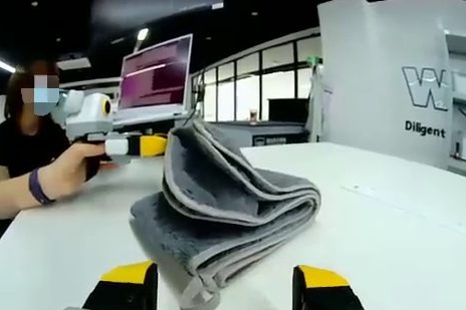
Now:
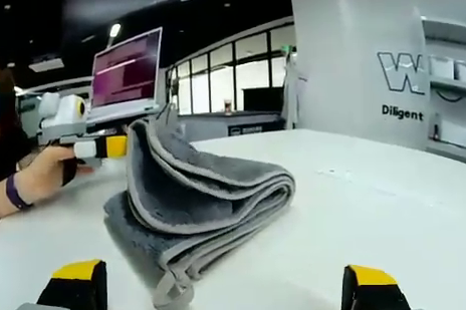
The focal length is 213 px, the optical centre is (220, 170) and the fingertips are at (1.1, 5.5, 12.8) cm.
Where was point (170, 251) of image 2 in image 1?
[200, 256]
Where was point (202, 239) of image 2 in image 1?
[231, 246]
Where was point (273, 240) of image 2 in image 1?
[297, 254]
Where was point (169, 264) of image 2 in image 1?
[198, 269]
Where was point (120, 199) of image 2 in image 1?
[151, 201]
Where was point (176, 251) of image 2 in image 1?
[205, 256]
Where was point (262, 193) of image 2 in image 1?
[289, 203]
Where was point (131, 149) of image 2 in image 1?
[171, 148]
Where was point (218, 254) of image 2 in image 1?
[245, 263]
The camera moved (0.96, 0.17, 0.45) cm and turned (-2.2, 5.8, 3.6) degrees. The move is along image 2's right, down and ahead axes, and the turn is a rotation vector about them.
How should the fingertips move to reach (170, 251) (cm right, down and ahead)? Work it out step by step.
Match in image 1: (200, 256)
Lens distortion: too large to triangulate
Estimated depth ≈ 14.1 cm
Right of the camera ≈ -3.5 cm
Down from the camera ≈ 5.7 cm
Offset = (right, down, depth) - fingertips = (-3.5, 5.7, 14.1) - (1.1, 5.5, 12.8) = (-4.6, 0.2, 1.3) cm
Would the fingertips close on that exact spot? maybe
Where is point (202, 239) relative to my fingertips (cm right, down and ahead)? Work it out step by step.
Match in image 1: (231, 246)
Lens distortion: too large to triangulate
Estimated depth ≈ 16.1 cm
Right of the camera ≈ -1.4 cm
Down from the camera ≈ 5.4 cm
Offset = (right, down, depth) - fingertips = (-1.4, 5.4, 16.1) - (1.1, 5.5, 12.8) = (-2.5, -0.1, 3.3) cm
Would the fingertips close on that exact spot? no
